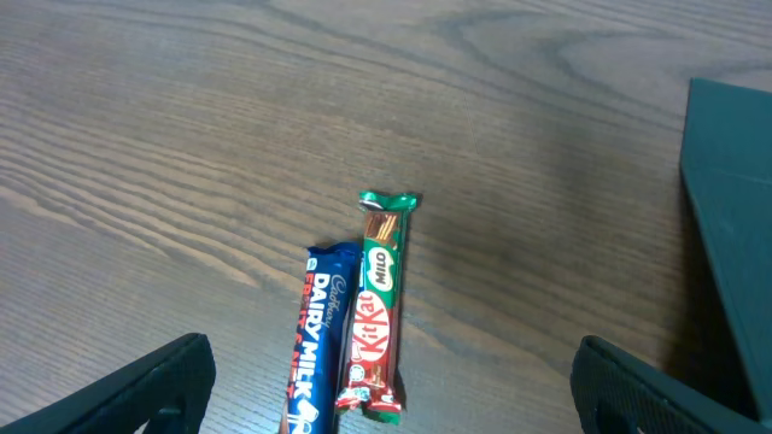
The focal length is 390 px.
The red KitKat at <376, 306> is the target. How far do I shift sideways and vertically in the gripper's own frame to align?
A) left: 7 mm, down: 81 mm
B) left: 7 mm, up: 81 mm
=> A) left: 7 mm, down: 81 mm
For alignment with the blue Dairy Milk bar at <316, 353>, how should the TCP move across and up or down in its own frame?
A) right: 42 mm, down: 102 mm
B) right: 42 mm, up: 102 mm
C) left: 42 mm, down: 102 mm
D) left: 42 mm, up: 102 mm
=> C) left: 42 mm, down: 102 mm
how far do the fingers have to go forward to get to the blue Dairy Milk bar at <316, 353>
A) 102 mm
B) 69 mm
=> A) 102 mm
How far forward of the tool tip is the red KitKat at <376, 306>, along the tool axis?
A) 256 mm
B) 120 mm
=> B) 120 mm
